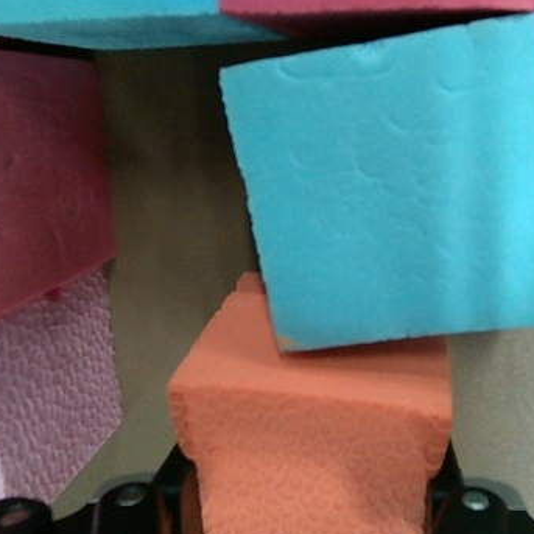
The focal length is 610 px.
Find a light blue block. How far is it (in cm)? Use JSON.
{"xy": [399, 158], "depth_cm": 11.3}
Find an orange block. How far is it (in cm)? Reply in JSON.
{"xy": [315, 449], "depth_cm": 12.5}
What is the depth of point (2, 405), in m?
0.14
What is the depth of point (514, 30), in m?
0.10
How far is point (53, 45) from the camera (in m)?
0.16
